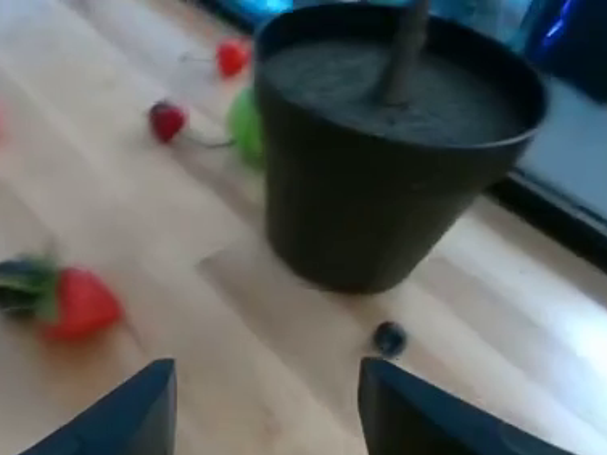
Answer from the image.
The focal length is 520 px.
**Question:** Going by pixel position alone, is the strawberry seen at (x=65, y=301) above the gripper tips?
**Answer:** Yes.

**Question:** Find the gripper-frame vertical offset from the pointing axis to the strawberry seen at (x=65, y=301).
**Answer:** 22 mm down.

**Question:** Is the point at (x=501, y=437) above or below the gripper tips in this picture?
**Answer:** Below.

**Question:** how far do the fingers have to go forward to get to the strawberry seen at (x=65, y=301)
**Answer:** Roughly 98 mm.

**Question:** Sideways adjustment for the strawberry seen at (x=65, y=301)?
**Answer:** 75 mm left.

